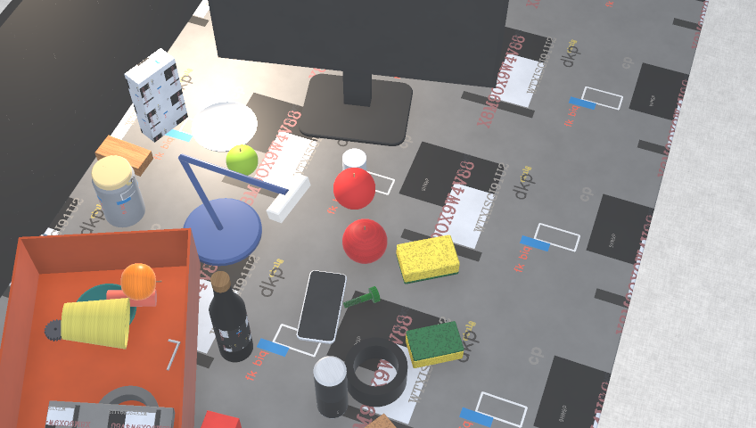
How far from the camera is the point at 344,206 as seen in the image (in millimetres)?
1903

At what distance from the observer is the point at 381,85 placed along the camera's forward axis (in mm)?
2104

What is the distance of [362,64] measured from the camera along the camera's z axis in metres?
1.95

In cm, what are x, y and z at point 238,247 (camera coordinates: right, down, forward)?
(-26.0, 6.2, 185.9)

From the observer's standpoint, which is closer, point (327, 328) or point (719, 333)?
point (327, 328)

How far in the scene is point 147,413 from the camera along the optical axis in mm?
1615

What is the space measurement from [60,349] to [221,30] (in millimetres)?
670

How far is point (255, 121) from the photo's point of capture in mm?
2019

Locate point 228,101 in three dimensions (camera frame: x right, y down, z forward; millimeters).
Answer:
(-307, -232, 2049)

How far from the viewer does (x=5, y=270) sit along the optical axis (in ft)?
7.13

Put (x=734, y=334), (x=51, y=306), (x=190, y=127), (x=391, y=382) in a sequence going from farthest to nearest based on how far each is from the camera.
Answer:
(x=734, y=334)
(x=190, y=127)
(x=51, y=306)
(x=391, y=382)

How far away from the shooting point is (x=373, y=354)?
173.6cm

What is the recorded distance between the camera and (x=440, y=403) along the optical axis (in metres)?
1.70

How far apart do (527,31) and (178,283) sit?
0.95 meters

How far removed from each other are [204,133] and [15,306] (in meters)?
0.53

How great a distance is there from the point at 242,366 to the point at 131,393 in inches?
7.58

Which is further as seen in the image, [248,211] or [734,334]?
[734,334]

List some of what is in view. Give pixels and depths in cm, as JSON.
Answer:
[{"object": "sponge", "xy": [427, 259], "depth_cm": 182.5}, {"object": "can", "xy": [331, 386], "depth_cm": 157.8}]
